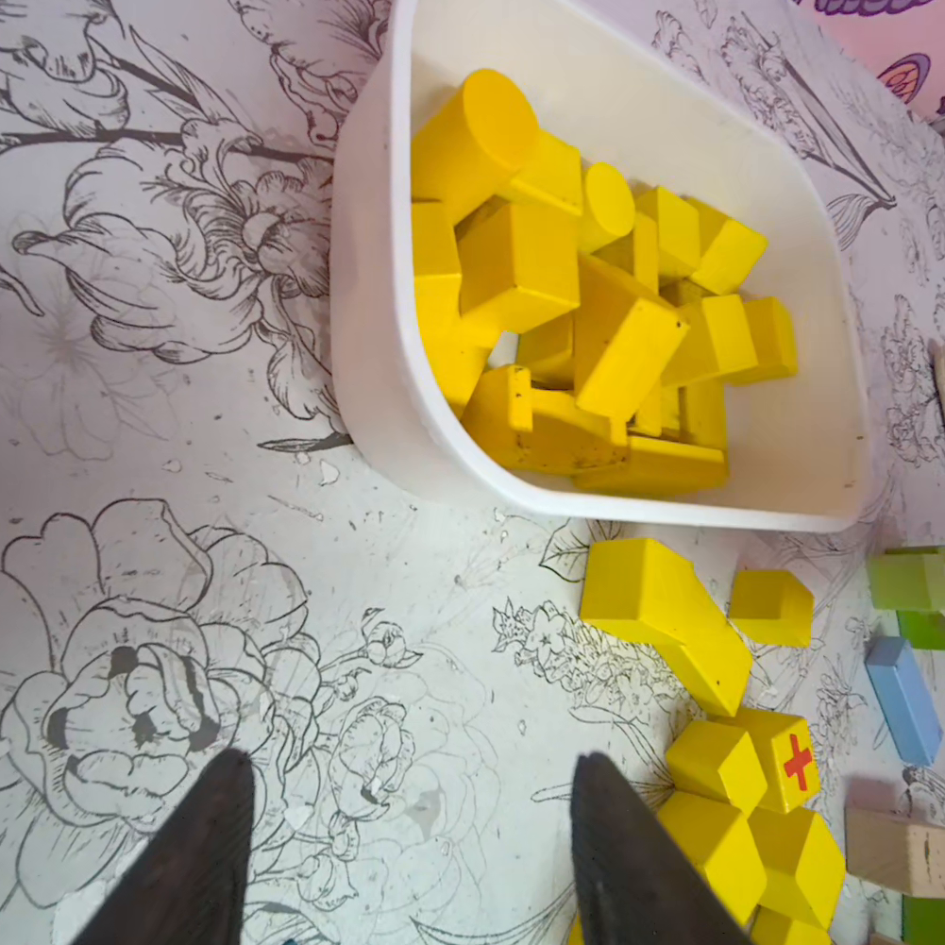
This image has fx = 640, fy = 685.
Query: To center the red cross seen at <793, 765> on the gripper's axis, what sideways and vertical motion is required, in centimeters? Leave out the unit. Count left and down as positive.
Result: -15.7, 14.8
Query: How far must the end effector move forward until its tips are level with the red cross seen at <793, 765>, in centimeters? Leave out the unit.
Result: 11.5
